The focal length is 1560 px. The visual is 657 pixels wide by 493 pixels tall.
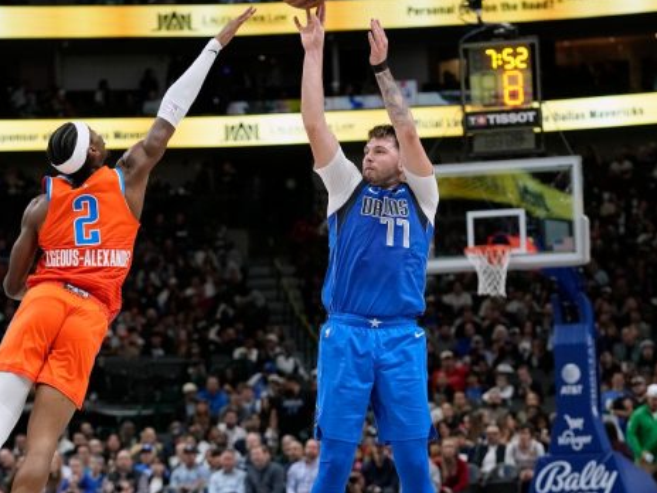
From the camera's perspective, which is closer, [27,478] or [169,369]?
[27,478]

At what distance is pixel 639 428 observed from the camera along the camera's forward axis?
1777 centimetres

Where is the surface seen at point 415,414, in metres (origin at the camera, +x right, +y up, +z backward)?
(0.42, -0.81, -7.57)

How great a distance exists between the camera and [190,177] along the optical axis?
37357 millimetres

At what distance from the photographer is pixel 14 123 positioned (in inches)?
1314

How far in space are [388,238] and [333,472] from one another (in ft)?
3.86

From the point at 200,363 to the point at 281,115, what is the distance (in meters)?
10.7

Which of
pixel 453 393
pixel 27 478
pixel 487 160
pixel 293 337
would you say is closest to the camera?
pixel 27 478

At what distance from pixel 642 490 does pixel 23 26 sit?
839 inches

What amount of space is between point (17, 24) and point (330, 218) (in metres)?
27.2

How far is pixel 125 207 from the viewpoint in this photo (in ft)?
25.2

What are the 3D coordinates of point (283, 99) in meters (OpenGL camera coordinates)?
(-0.97, 3.20, -34.15)

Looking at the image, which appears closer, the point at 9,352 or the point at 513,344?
the point at 9,352

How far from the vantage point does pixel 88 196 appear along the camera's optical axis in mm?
7561

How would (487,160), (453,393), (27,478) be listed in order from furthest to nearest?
1. (453,393)
2. (487,160)
3. (27,478)

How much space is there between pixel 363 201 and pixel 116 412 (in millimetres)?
15609

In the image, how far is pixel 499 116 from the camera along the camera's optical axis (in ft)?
55.8

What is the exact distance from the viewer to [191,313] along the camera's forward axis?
28.0 m

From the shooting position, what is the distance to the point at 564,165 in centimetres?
1626

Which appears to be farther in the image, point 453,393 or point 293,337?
point 293,337

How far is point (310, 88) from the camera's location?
25.5 feet

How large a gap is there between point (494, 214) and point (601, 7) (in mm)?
17490

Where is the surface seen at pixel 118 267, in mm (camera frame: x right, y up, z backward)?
(-1029, -101, -7648)
